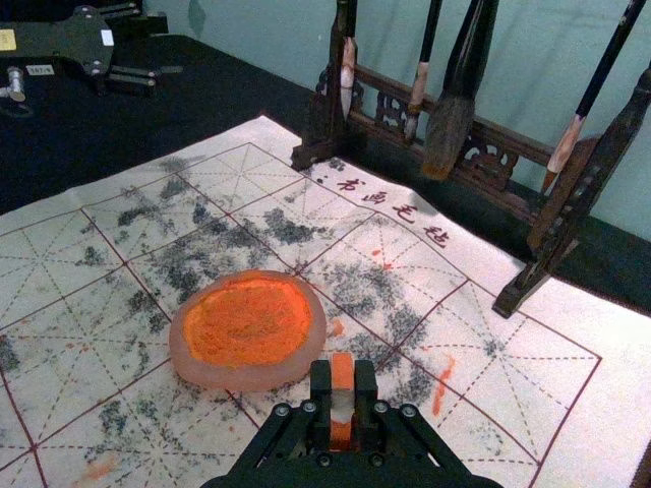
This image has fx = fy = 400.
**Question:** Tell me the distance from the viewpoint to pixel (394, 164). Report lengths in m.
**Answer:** 0.440m

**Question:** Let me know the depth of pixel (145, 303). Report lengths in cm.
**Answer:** 29.7cm

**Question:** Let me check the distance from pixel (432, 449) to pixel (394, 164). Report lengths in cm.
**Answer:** 35.1cm

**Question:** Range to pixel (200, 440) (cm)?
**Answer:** 22.6cm

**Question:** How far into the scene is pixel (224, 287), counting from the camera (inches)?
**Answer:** 11.4in

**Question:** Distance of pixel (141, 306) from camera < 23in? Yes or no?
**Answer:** yes

